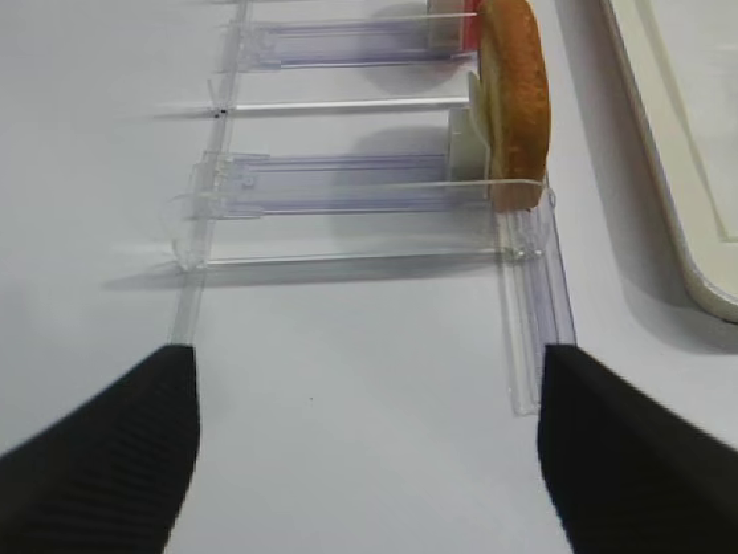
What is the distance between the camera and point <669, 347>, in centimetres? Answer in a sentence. In camera coordinates, point <669, 347> has a depth of 33.3 cm.
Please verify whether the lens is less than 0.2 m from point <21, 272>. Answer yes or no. No
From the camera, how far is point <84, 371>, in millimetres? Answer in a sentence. The camera is separated from point <84, 371> by 343 mm.
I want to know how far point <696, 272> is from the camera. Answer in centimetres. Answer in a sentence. Along the camera's viewing axis, point <696, 272> is 32.8 cm out.
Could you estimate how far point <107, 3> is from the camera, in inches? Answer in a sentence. From where the picture was taken, point <107, 3> is about 19.4 in away.
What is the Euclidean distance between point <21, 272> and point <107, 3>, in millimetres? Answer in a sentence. From point <21, 272> to point <107, 3> it is 237 mm.
